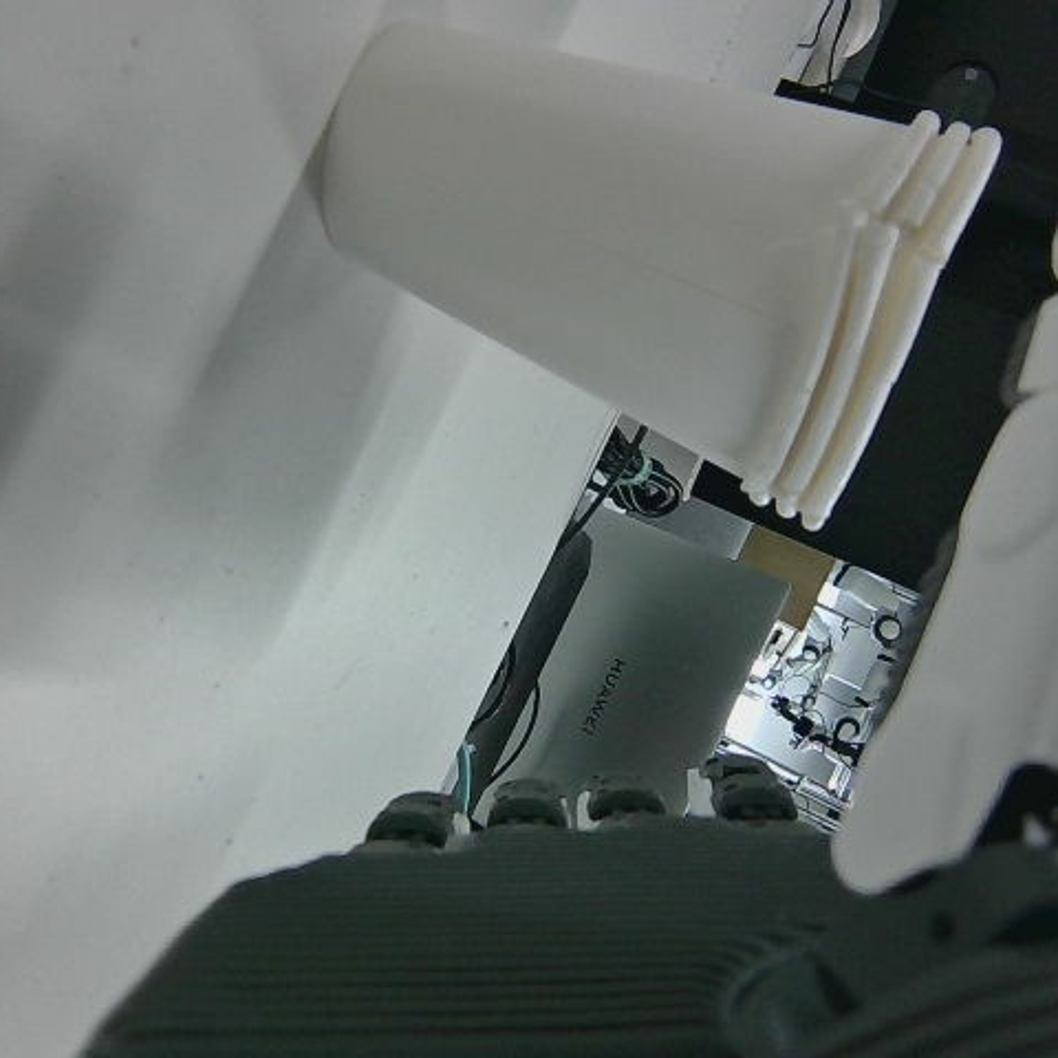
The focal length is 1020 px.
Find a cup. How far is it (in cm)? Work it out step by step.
Location: (600, 241)
Opposite edges: (350, 79), (913, 336)
Size in the image = √((913 - 350)² + (336 - 79)²) = 619 px
Real size ≈ 11.8 cm
Depth = focal length × real size / size in the image = 1020 × 11.8 / 619 = 19.4 cm
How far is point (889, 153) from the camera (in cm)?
16.8
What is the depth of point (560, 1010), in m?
0.083
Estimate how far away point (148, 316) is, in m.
0.178
